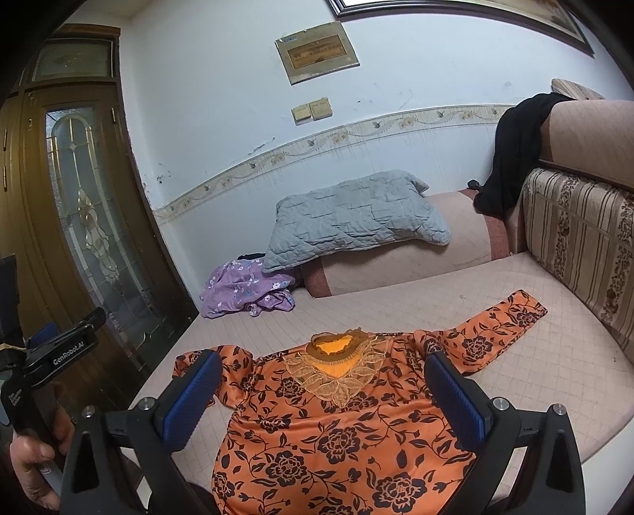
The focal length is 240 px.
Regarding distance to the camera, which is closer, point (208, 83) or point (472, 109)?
point (472, 109)

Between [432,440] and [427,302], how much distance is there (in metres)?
0.435

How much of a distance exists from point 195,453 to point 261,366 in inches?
11.48

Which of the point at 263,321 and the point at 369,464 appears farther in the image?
the point at 263,321

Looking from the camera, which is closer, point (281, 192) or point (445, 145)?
point (445, 145)

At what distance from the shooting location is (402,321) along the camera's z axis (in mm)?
629

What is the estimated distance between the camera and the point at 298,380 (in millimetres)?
530

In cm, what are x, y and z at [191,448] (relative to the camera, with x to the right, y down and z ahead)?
(-29.2, 38.4, 39.0)

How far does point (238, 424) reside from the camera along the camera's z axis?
0.430 m

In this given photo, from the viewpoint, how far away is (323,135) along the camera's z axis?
0.950m

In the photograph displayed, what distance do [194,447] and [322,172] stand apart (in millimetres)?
1100

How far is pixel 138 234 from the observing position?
42.14 inches

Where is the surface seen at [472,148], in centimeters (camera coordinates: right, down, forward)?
(69.3, -58.9, 83.5)

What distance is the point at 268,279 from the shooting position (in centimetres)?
87.4

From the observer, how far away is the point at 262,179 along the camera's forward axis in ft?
3.559

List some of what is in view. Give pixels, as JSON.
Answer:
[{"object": "wooden door", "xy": [79, 222]}]

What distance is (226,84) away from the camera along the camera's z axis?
0.879m

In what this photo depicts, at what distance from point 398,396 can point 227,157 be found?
48.23 inches
